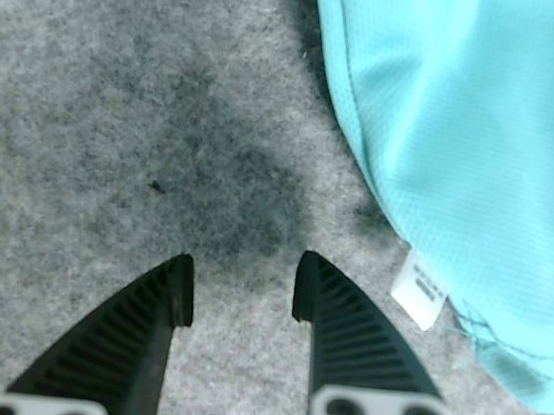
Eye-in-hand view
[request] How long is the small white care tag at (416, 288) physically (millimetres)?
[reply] Approximately 17 mm.
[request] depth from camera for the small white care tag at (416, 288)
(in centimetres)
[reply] Maybe 13.8 cm.
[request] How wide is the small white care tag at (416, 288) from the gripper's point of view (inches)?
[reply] My estimate is 0.5 in.
